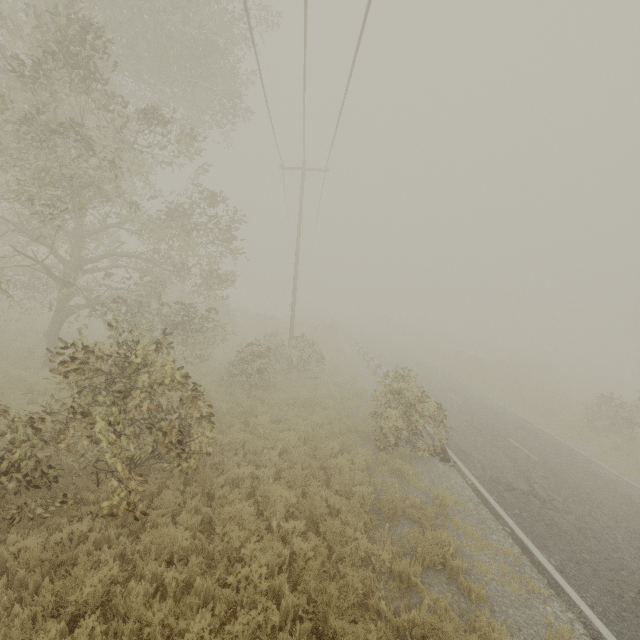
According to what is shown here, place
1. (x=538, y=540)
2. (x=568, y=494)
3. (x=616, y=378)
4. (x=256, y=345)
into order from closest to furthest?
(x=538, y=540), (x=568, y=494), (x=256, y=345), (x=616, y=378)

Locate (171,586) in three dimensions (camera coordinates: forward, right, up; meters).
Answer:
(5.22, -2.42, -4.35)

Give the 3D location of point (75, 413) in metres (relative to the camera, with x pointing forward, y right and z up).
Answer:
(5.93, -4.53, -1.73)

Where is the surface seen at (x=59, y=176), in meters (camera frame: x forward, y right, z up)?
(7.88, -6.41, 3.53)

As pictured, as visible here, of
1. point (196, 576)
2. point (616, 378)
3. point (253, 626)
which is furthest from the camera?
point (616, 378)

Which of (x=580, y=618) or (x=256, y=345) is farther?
(x=256, y=345)

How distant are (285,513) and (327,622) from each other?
2446 mm

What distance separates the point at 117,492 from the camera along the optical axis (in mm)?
6078

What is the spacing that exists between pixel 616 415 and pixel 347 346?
19.6 m

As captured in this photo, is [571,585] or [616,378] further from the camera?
[616,378]

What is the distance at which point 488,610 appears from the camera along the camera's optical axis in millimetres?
5832

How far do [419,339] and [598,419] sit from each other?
23534 mm

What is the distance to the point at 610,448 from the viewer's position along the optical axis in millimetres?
15172

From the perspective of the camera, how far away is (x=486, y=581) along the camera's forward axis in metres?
6.47

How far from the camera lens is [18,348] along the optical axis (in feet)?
45.0

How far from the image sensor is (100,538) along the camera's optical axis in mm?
5789

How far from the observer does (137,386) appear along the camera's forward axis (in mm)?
6543

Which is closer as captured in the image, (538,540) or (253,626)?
(253,626)

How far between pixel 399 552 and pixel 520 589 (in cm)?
250

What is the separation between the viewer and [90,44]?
6359 millimetres

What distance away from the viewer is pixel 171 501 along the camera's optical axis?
22.4 feet
